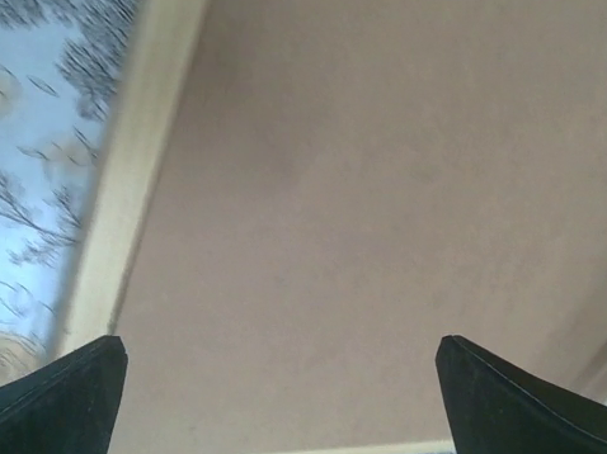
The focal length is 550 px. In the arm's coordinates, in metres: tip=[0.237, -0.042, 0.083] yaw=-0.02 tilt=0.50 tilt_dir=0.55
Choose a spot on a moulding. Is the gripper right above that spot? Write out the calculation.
Moulding: pixel (133, 151)
Going straight down, the gripper lands at: (214, 232)
Offset right in the image ≈ -0.023 m
Offset up in the image ≈ 0.035 m
Image right, in the arm's axes = (cos(yaw), sin(yaw)) = (cos(-0.02), sin(-0.02)) = (1.000, -0.020)
Image up, in the arm's axes = (-sin(yaw), cos(yaw)) = (0.020, 1.000)
Move = offset right * image right + offset up * image up = -0.023 * (1.000, -0.020) + 0.035 * (0.020, 1.000) = (-0.022, 0.035) m
Goal = tip + move = (0.237, -0.042) + (-0.022, 0.035) = (0.215, -0.007) m
Distance to move = sqrt((-0.022)^2 + 0.035^2) = 0.041 m
Lined up (within 0.02 m)? 0.041 >= 0.02, so no
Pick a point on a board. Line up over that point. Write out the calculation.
Board: pixel (438, 151)
Going straight down, the gripper lands at: (214, 232)
Offset right in the image ≈ 0.096 m
Offset up in the image ≈ 0.014 m
Image right, in the arm's axes = (cos(yaw), sin(yaw)) = (cos(-0.02), sin(-0.02)) = (1.000, -0.020)
Image up, in the arm's axes = (-sin(yaw), cos(yaw)) = (0.020, 1.000)
Move = offset right * image right + offset up * image up = 0.096 * (1.000, -0.020) + 0.014 * (0.020, 1.000) = (0.096, 0.012) m
Goal = tip + move = (0.237, -0.042) + (0.096, 0.012) = (0.333, -0.030) m
Distance to move = sqrt(0.096^2 + 0.012^2) = 0.097 m
Lined up before moving (within 0.02 m)? 0.097 >= 0.02, so no
